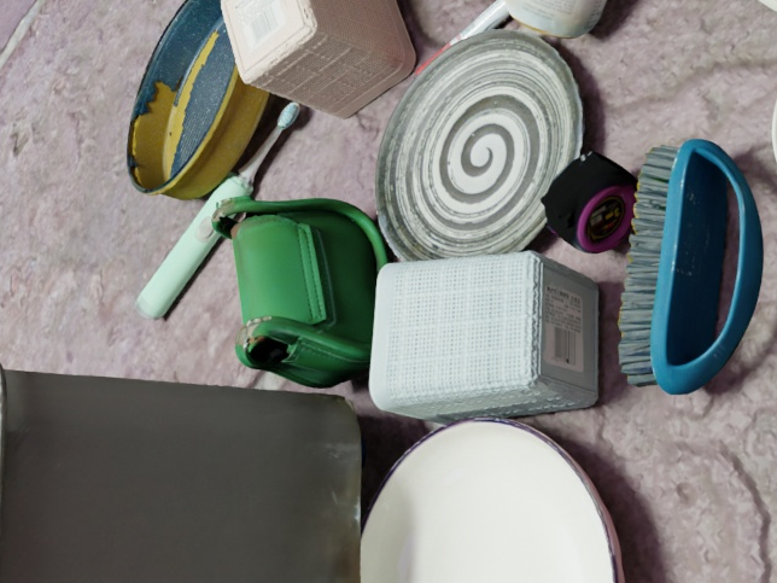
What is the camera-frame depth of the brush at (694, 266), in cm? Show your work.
Edges: (708, 140), (673, 394)
True span across the view ≈ 14.1 cm
Span in pixels = √((708 - 673)² + (394 - 140)²) = 256 px
Focal length ≈ 1110 px
Distance = focal length × true span / span in pixels = 1110 × 14.1 / 256 = 61.1 cm
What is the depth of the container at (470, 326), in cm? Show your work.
Edges: (371, 338), (598, 338)
True span across the view ≈ 13.5 cm
Span in pixels = 598 - 371 = 227 px
Distance = focal length × true span / span in pixels = 1110 × 13.5 / 227 = 66.0 cm
